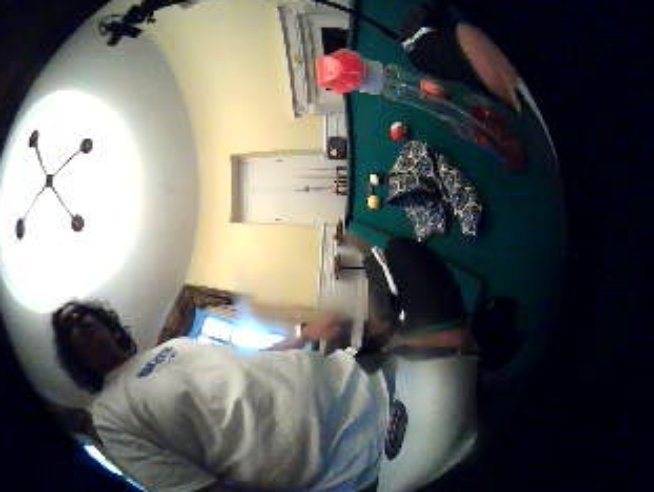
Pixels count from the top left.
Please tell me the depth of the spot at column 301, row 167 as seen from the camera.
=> The depth is 303.2 centimetres.
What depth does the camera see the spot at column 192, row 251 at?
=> Roughly 291.0 centimetres.
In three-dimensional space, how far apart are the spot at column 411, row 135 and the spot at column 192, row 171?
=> ~401.9 centimetres
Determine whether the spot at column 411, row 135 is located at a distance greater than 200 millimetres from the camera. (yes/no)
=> yes
